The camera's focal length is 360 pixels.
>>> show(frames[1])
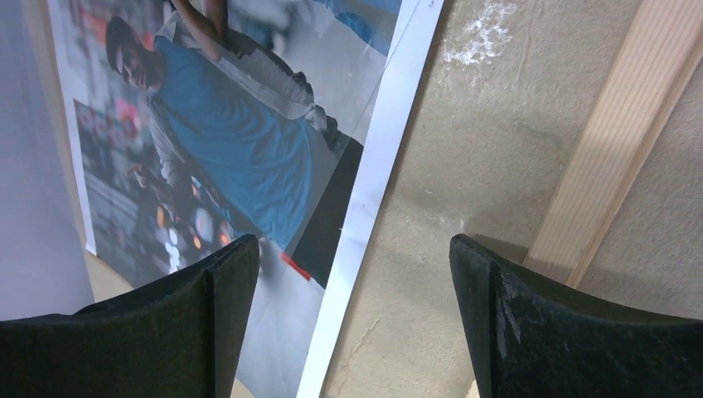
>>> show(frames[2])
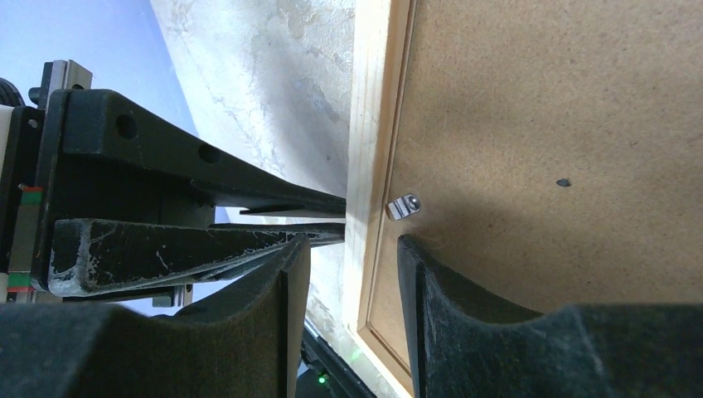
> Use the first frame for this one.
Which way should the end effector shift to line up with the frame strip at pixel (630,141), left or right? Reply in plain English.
To bring the tool in line with the frame strip at pixel (630,141), nudge it right.
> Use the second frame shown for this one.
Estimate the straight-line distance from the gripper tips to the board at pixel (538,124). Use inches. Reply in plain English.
Measured at the fingertips, my distance to the board at pixel (538,124) is 3.3 in.
